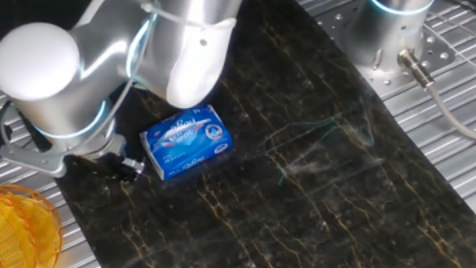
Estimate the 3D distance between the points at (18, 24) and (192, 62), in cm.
18.9
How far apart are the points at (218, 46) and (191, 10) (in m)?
0.055
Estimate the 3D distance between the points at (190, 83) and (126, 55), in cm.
8.3
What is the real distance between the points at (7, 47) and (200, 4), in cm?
20.8
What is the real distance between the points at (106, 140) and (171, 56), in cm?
20.3
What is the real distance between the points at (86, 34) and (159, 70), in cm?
9.0
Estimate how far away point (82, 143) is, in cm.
80.3
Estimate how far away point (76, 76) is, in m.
0.683
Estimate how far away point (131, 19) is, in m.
0.708
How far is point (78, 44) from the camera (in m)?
0.679
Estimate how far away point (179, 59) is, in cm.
69.1
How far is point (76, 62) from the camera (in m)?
0.674
